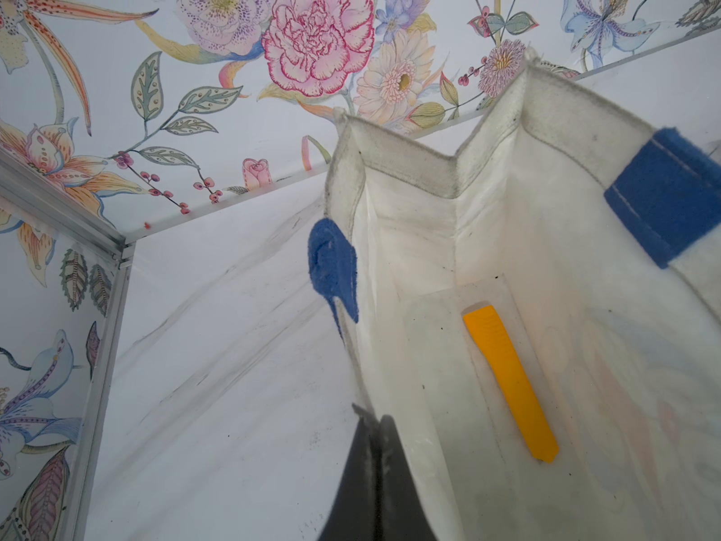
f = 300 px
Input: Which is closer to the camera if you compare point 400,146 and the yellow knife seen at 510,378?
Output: Point 400,146.
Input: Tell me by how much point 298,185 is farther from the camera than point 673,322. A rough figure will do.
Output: 0.37 m.
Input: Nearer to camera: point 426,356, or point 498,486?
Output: Point 498,486.
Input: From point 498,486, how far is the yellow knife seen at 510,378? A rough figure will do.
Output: 0.08 m.
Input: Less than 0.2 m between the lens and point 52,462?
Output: No.
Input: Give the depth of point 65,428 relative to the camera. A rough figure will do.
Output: 0.42 m.
